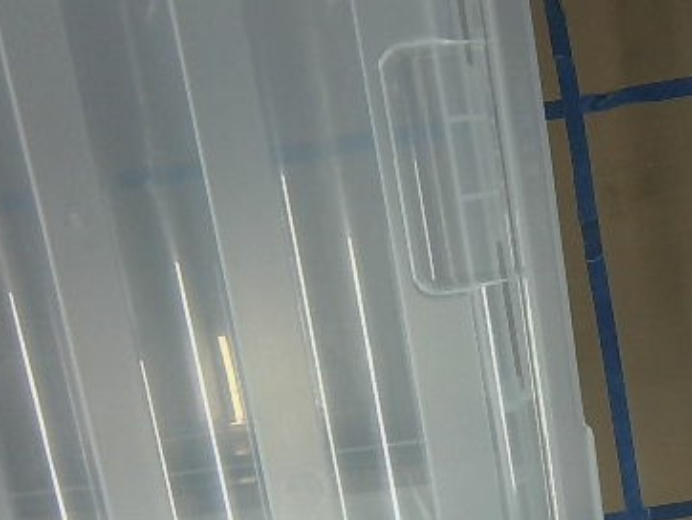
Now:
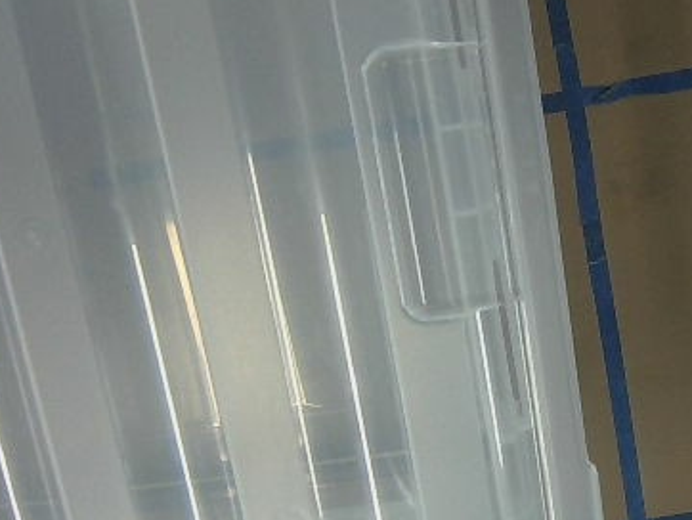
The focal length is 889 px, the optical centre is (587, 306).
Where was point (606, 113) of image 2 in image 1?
[603, 120]
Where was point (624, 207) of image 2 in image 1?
[622, 207]
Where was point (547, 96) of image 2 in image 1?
[548, 103]
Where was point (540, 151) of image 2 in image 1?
[541, 138]
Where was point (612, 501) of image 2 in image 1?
[610, 491]
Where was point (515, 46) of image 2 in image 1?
[519, 43]
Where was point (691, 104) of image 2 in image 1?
[684, 110]
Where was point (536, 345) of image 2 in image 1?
[536, 316]
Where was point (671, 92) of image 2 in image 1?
[666, 100]
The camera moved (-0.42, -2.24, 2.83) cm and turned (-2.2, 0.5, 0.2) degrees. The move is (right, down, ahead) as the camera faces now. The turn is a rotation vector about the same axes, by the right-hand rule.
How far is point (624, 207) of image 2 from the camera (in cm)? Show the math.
In image 1: (622, 207)
Lens distortion: small
With the camera's turn undone = (622, 207) rotated by (2.2, -0.5, -0.2) degrees = (614, 172)
Disparity in y = 172 - 207 = -35 px
Pixels from centre = 172 - 306 = -134 px
Depth = (focal length · move down - pixels from centre · move ahead) / disparity = (889 · (-2.24) - (-134) · 2.83) / (-35) = (-1991.36 - (-379.22)) / (-35) = -1612.14 / (-35) = 46.1 cm
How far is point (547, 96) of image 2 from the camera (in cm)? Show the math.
In image 1: (548, 103)
Lens distortion: small
With the camera's turn undone = (548, 103) rotated by (2.2, -0.5, -0.2) degrees = (539, 67)
Disparity in y = 67 - 96 = -29 px
Pixels from centre = 67 - 306 = -239 px
Depth = (focal length · move down - pixels from centre · move ahead) / disparity = (889 · (-2.24) - (-239) · 2.83) / (-29) = (-1991.36 - (-676.37)) / (-29) = -1314.99 / (-29) = 45.3 cm
